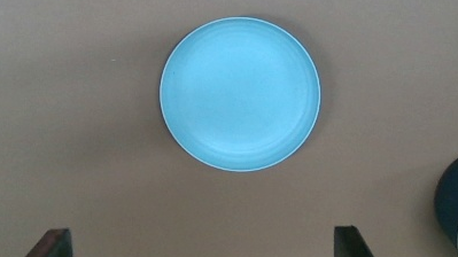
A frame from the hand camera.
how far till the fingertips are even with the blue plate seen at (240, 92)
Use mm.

408 mm along the approach axis.

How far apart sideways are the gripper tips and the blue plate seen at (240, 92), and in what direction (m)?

About 0.022 m right, I think.

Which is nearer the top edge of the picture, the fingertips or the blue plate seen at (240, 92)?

The blue plate seen at (240, 92) is closer to the top edge than the fingertips.

